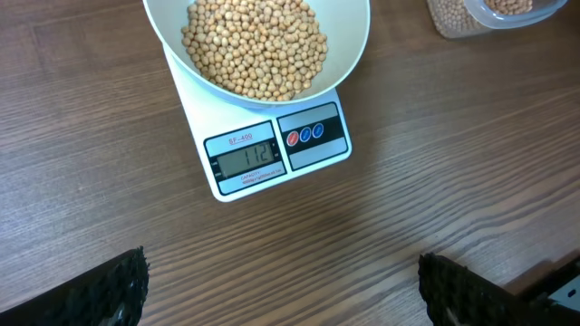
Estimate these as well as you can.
How do I get my jaws over to the bowl at (343,14)? Need all three directions.
Answer:
Right 0.046 meters / up 0.076 meters / forward 0.219 meters
Give the lateral move that would center the gripper on the scale at (263,146).
Answer:
Left 0.027 meters
Compute the distance along the gripper's forward axis from the finger tips to the scale at (263,146).
Answer:
0.194 meters
